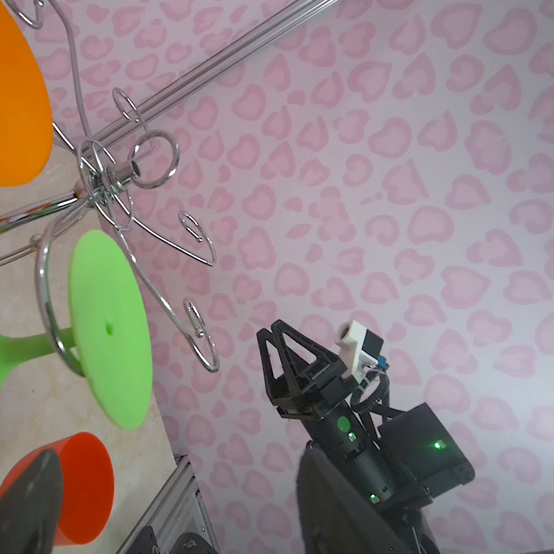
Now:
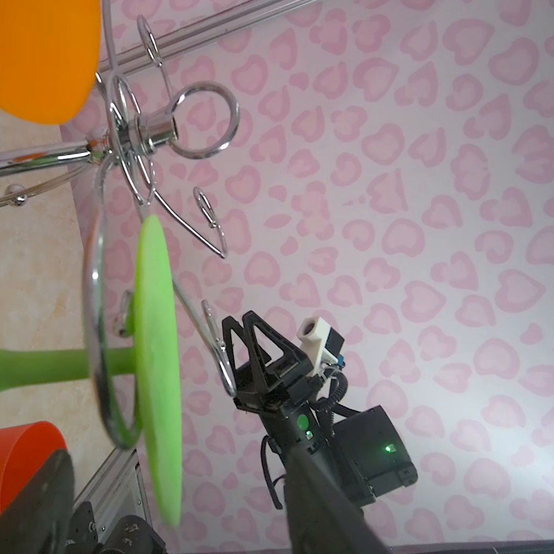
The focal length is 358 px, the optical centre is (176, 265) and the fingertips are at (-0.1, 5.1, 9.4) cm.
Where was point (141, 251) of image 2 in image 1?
[74, 251]
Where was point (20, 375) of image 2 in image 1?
[25, 354]
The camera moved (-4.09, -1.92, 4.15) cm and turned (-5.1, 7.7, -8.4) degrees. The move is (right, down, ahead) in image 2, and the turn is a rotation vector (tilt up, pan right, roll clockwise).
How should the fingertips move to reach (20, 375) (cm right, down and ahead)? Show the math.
In image 1: (25, 354)
Lens distortion: small
Without the rotation = (25, 354) rotated by (5.1, -7.7, 8.4) degrees = (-42, 298)
Parallax in y = 298 − 375 = -77 px
Pixels from centre = 298 − 265 = 33 px
Depth = (focal length × move down − pixels from centre × move ahead) / parallax = (358 × (-1.92) − 33 × 4.15) / (-77) = (-687.36 − 136.95) / (-77) = -824.31 / (-77) = 10.7 cm
Right of the camera ≈ -4.7 cm
Down from the camera ≈ 3.1 cm
Offset = (right, down, depth) − fingertips = (-4.7, 3.1, 10.7) − (-0.1, 5.1, 9.4) = (-4.6, -2.0, 1.3) cm
Between the fingers? no
